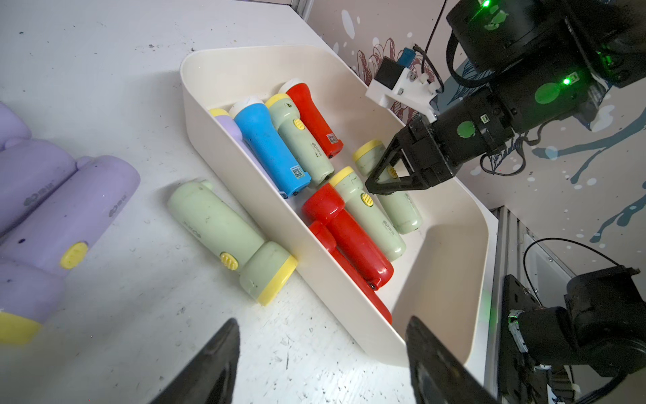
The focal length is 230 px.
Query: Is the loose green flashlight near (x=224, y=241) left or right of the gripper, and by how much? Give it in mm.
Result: 81 millimetres to the left
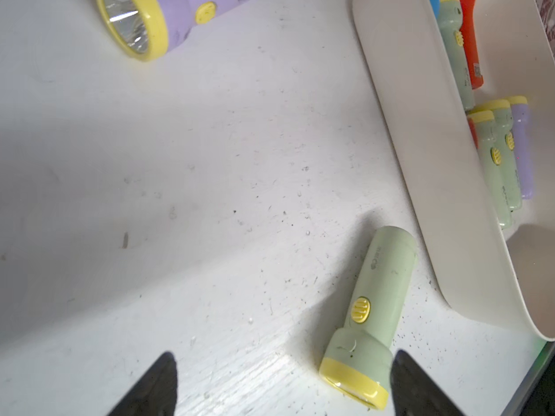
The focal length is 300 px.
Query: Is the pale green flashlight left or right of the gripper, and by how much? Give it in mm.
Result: 64 millimetres to the right
